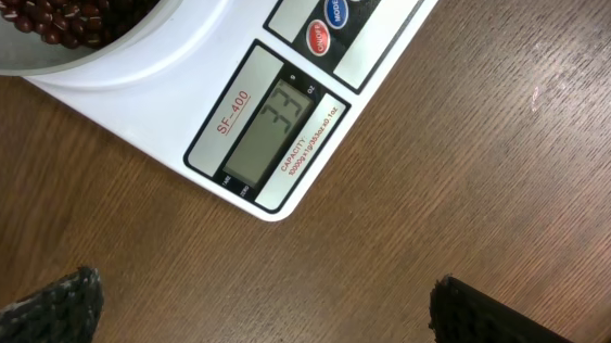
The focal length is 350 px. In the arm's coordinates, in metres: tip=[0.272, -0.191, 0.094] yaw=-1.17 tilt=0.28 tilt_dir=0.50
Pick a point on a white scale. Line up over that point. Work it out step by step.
White scale: at (234, 91)
Where the gripper would land: (276, 204)
Offset right in the picture ≈ -0.020 m
Offset up in the picture ≈ 0.056 m
Picture right, in the arm's axes = (cos(yaw), sin(yaw)) = (cos(-1.17), sin(-1.17)) = (0.390, -0.921)
Picture up, in the arm's axes = (-sin(yaw), cos(yaw)) = (0.921, 0.390)
Move = offset right × picture right + offset up × picture up = -0.020 × (0.390, -0.921) + 0.056 × (0.921, 0.390) = (0.044, 0.040) m
Target = tip + move = (0.272, -0.191) + (0.044, 0.040) = (0.316, -0.151) m
Distance to move = √(0.044² + 0.040²) = 0.059 m
Lined up to begin with (within 0.02 m)? 0.059 ≥ 0.02, so no
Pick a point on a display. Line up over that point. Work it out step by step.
Display: at (285, 108)
Where the gripper would land: (276, 204)
Offset right in the picture ≈ 0.004 m
Offset up in the picture ≈ 0.048 m
Picture right, in the arm's axes = (cos(yaw), sin(yaw)) = (cos(-1.17), sin(-1.17)) = (0.390, -0.921)
Picture up, in the arm's axes = (-sin(yaw), cos(yaw)) = (0.921, 0.390)
Move = offset right × picture right + offset up × picture up = 0.004 × (0.390, -0.921) + 0.048 × (0.921, 0.390) = (0.046, 0.015) m
Target = tip + move = (0.272, -0.191) + (0.046, 0.015) = (0.318, -0.176) m
Distance to move = √(0.046² + 0.015²) = 0.048 m
Lined up to begin with (within 0.02 m)? 0.048 ≥ 0.02, so no
